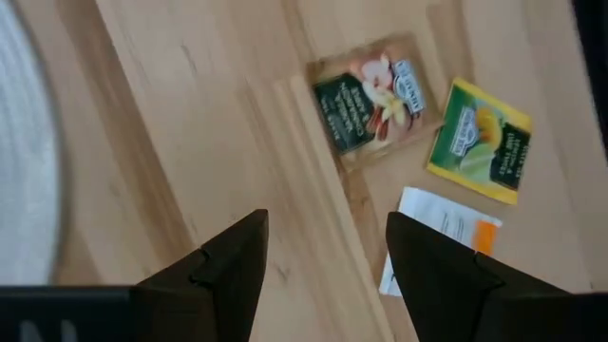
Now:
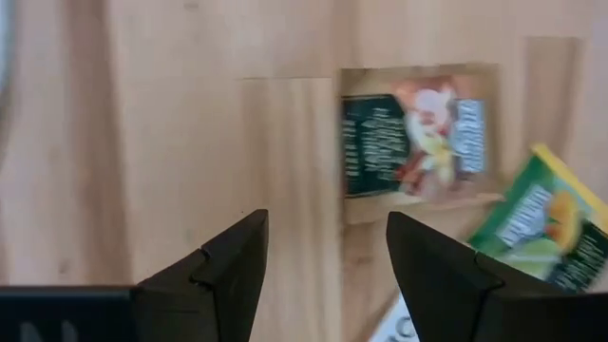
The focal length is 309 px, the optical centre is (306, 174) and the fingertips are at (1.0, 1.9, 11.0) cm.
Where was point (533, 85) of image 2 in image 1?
[439, 38]
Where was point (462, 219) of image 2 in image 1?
[421, 148]
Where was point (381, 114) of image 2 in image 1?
[344, 88]
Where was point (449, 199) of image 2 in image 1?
[408, 135]
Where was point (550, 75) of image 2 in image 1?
[448, 28]
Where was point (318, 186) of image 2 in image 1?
[316, 155]
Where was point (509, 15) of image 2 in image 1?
out of view
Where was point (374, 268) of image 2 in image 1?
[374, 202]
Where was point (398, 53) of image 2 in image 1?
[341, 42]
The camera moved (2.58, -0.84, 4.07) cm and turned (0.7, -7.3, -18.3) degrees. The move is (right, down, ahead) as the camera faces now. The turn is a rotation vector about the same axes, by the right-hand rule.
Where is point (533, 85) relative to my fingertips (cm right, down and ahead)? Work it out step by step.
In image 1: (439, 38)
Lens distortion: small
With the camera's turn undone = (439, 38) rotated by (-0.7, 7.3, 18.3) degrees = (527, 91)
Disparity in x = 527 - 533 = -6 px, too small to triangulate
Depth by eye ≈ 15.2 cm
Right of the camera = (x - centre x) * depth / focal length = (533 - 306) * 15.2 / 309 = 11.2 cm
Down from the camera = (y - centre y) * depth / focal length = (85 - 174) * 15.2 / 309 = -4.4 cm
Offset = (right, down, depth) - fingertips = (11.2, -4.4, 15.2) - (1.0, 1.9, 11.0) = (10.2, -6.3, 4.2) cm
Is that point where the fingertips would close? no
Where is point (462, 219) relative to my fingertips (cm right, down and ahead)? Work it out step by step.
In image 1: (421, 148)
Lens distortion: small
With the camera's turn undone = (421, 148) rotated by (-0.7, 7.3, 18.3) degrees = (470, 196)
Disparity in y = 196 - 219 = -23 px
Pixels from centre = 196 - 174 = 22 px
Depth = (focal length * move down - pixels from centre * move ahead) / disparity = (309 * (-0.84) - 22 * 4.07) / (-23) = (-259.56 - 89.54) / (-23) = -349.1 / (-23) = 15.2 cm
Right of the camera = (x - centre x) * depth / focal length = (462 - 306) * 15.2 / 309 = 7.7 cm
Down from the camera = (y - centre y) * depth / focal length = (219 - 174) * 15.2 / 309 = 2.2 cm
Offset = (right, down, depth) - fingertips = (7.7, 2.2, 15.2) - (1.0, 1.9, 11.0) = (6.7, 0.3, 4.2) cm
Is that point where the fingertips would close? no
